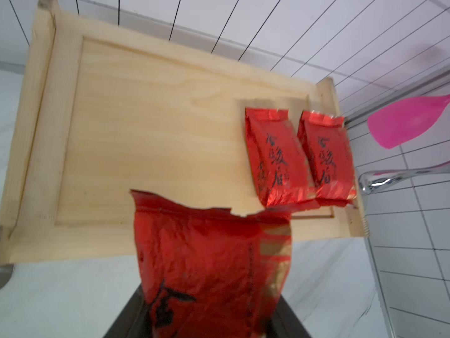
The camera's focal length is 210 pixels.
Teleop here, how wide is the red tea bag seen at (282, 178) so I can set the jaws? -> approximately 54 mm
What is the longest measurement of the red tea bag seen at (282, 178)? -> approximately 90 mm
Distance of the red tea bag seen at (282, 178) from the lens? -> approximately 189 mm
